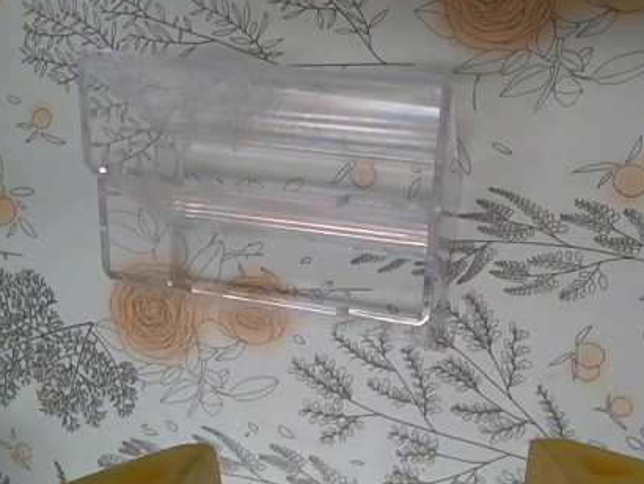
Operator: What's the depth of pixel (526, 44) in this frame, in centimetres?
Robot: 19.7 centimetres
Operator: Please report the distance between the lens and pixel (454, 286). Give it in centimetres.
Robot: 21.3 centimetres
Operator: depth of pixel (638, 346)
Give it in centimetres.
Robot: 19.8 centimetres
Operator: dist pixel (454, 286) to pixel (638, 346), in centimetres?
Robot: 6.4 centimetres
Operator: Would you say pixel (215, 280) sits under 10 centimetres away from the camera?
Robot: no
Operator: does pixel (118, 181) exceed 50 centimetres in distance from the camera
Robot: no
